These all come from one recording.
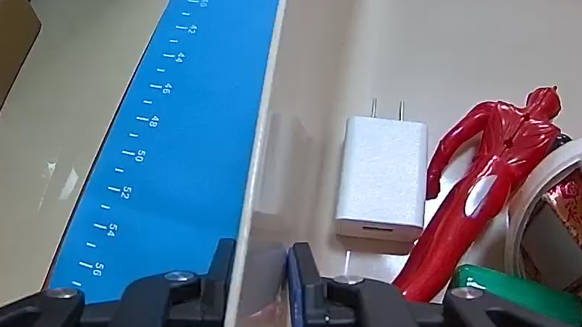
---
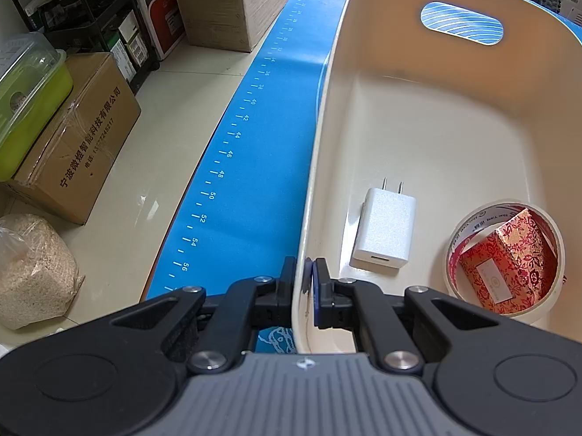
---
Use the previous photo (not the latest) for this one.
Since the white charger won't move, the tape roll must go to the left in the image to meet it.
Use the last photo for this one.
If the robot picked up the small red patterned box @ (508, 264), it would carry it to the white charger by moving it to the left in the frame.
